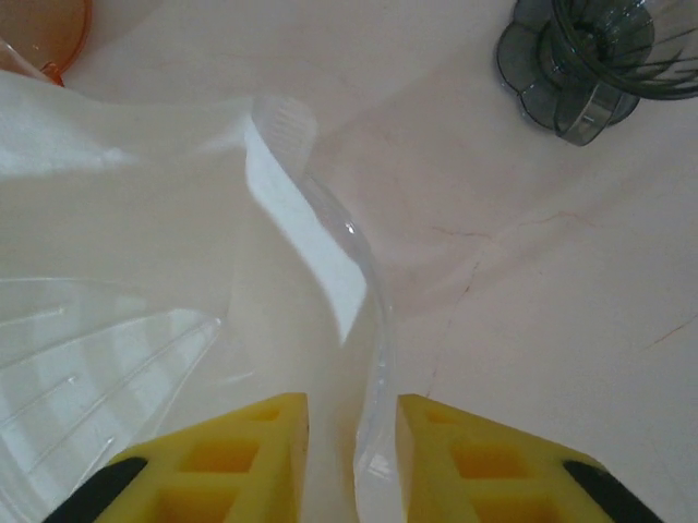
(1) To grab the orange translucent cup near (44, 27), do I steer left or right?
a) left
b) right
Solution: a
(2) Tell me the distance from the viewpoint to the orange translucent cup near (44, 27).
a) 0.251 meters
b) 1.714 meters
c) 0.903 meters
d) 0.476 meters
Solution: a
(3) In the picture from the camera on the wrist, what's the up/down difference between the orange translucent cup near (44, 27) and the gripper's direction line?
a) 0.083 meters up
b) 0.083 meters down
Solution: a
